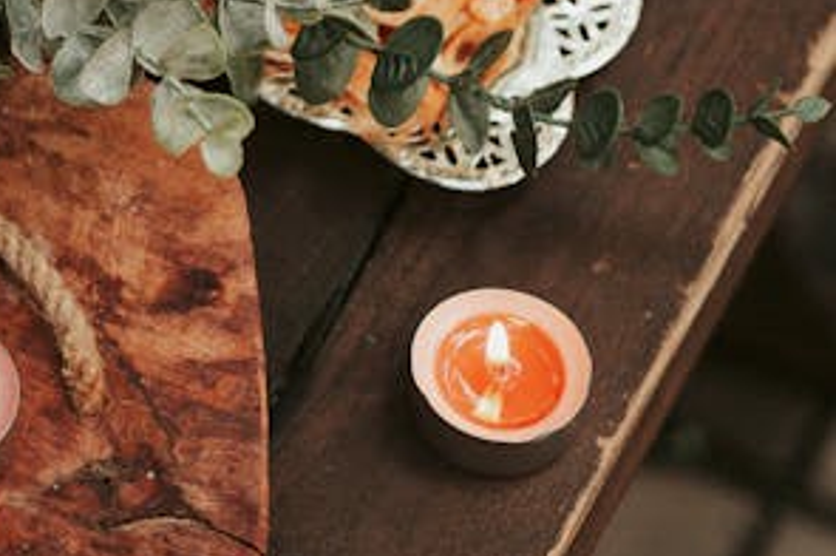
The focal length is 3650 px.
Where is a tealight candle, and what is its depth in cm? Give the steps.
Position in the image: (500, 378)
Opposite edges: (474, 290), (525, 469)
Size in pixels = √((525 - 474)² + (469 - 290)²) = 186 px
Actual size ≈ 4.0 cm
Depth = focal length · actual size / size in pixels = 3650 · 4.0 / 186 = 78.5 cm
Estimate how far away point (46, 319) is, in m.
0.76
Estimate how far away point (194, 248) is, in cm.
77.1
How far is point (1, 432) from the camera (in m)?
0.73
